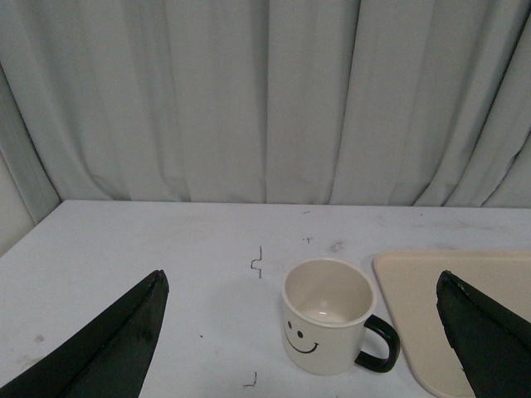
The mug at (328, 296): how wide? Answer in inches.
3.5
